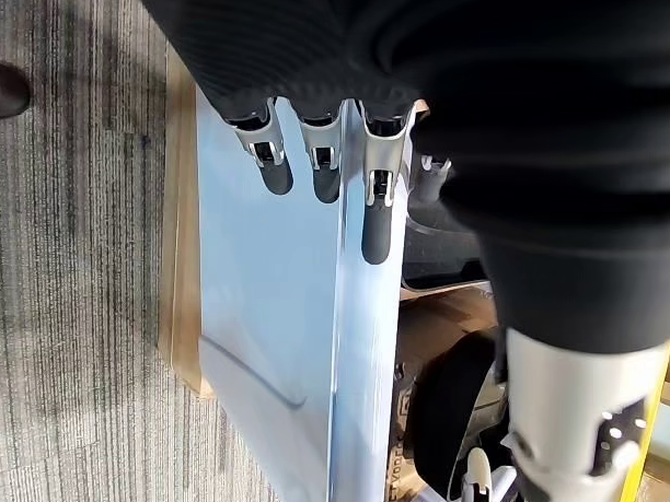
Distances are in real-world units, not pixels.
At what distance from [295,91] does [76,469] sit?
725 mm

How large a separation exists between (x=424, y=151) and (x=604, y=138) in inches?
1.24

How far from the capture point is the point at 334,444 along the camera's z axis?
16.2 centimetres

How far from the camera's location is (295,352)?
8.12 inches

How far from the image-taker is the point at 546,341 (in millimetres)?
62

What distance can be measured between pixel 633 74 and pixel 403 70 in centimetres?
3.1

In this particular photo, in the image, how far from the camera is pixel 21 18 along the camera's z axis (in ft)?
1.500

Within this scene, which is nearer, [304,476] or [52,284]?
[304,476]

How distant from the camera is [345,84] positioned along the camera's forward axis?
0.073 metres

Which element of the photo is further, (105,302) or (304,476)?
(105,302)

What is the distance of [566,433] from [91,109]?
637 millimetres

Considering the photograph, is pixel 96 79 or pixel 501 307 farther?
pixel 96 79

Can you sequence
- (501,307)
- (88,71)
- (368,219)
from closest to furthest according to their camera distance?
(501,307) < (368,219) < (88,71)

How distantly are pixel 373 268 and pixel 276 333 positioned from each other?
0.351 ft

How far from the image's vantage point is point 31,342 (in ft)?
1.632

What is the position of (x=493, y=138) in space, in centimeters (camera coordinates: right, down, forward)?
(2.4, -1.7, 5.2)

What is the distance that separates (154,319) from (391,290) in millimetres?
554

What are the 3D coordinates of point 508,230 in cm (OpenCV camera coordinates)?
(2.9, -0.3, 5.6)

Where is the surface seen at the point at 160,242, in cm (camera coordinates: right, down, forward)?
(-28.5, -1.4, 57.5)

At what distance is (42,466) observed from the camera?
20.40 inches

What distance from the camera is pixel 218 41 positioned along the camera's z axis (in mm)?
69

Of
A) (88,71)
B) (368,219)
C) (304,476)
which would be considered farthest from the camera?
(88,71)

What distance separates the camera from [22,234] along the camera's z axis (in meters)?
0.481
